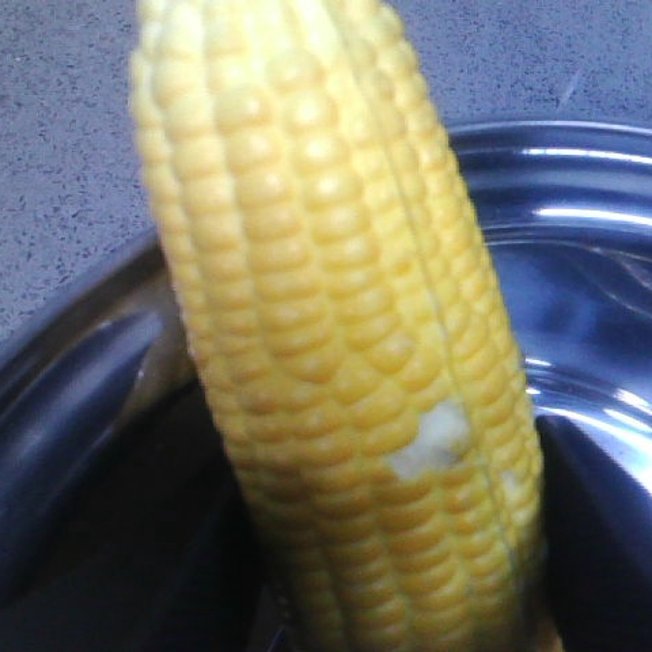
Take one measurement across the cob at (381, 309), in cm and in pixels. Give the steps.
Actual size ≈ 4.2 cm
Edge pixels: (198, 366), (493, 275)
Size in pixels = sqrt((493 - 198)^2 + (366 - 275)^2) = 309 px
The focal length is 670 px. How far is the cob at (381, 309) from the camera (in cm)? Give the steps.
Distance = focal length * actual size / size in pixels = 670 * 4.2 / 309 = 9.1 cm
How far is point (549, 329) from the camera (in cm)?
17.5
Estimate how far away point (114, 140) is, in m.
0.27
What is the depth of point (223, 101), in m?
0.08
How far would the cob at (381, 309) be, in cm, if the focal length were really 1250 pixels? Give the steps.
Distance = focal length * actual size / size in pixels = 1250 * 4.2 / 309 = 17.0 cm
